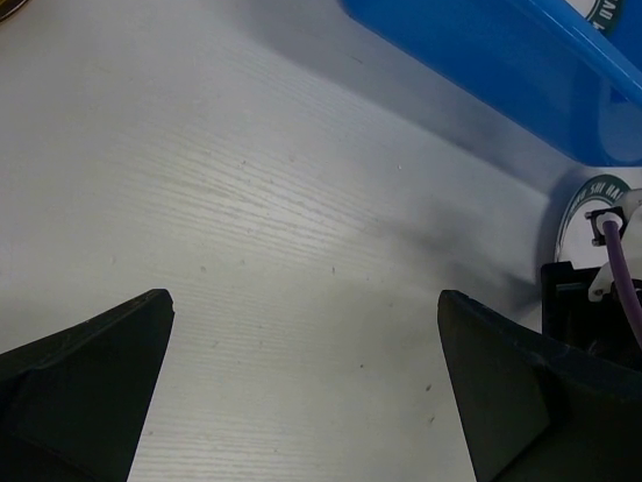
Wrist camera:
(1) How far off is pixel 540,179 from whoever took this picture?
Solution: Roughly 42.5 cm from the viewpoint.
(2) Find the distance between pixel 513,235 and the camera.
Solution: 40.4 cm.
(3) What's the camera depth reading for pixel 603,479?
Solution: 6.5 cm or so.
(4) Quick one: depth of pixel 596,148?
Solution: Roughly 40.2 cm.
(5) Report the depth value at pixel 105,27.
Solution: 24.0 cm from the camera.
